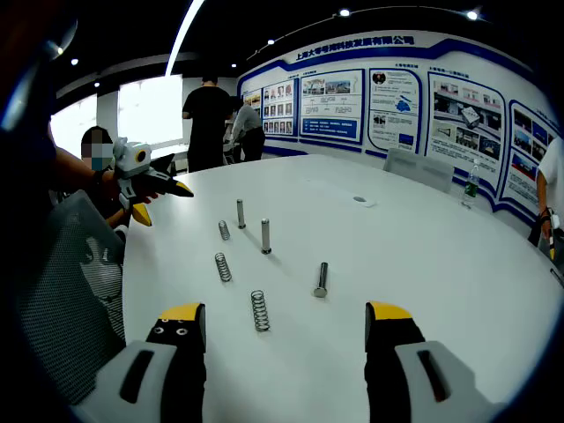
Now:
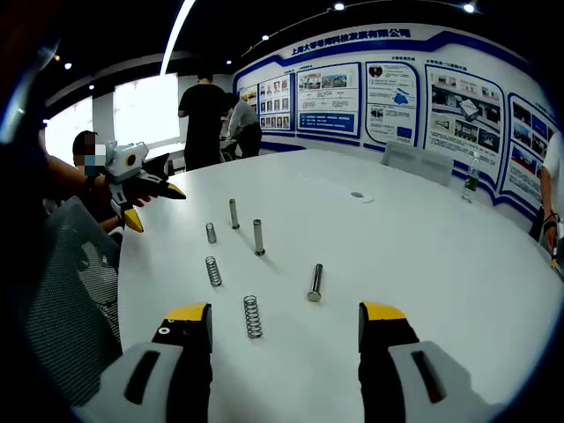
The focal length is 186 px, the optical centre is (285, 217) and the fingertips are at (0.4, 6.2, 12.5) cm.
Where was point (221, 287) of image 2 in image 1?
[231, 282]
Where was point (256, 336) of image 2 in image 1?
[264, 329]
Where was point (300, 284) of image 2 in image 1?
[306, 281]
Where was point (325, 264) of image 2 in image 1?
[330, 262]
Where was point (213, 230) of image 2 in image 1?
[226, 228]
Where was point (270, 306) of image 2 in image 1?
[276, 302]
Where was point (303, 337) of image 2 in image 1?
[309, 331]
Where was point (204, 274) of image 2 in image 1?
[213, 270]
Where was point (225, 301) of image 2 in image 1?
[233, 296]
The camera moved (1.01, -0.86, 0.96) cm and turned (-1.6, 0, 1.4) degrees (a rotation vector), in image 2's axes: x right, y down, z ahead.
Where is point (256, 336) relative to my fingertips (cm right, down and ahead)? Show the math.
In image 1: (264, 329)
Lens distortion: too large to triangulate
Depth ≈ 16.5 cm
Right of the camera ≈ -3.0 cm
Down from the camera ≈ 12.4 cm
Offset = (right, down, depth) − fingertips = (-3.0, 12.4, 16.5) − (0.4, 6.2, 12.5) = (-3.4, 6.2, 4.0) cm
Would closing now pinch that exact spot? no
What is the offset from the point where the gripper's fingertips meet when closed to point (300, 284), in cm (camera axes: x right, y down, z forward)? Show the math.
In image 1: (306, 281)
Lens distortion: small
Corrected for the turn = (306, 281) rotated by (1.6, 0, -1.4) degrees = (307, 275)
Disparity in y = 275 − 284 = -9 px, too small to triangulate
Depth ≈ 23.3 cm
Right of the camera ≈ 2.0 cm
Down from the camera ≈ 8.7 cm
Offset = (right, down, depth) − fingertips = (2.0, 8.7, 23.3) − (0.4, 6.2, 12.5) = (1.6, 2.5, 10.8) cm
Would closing now pinch that exact spot? no
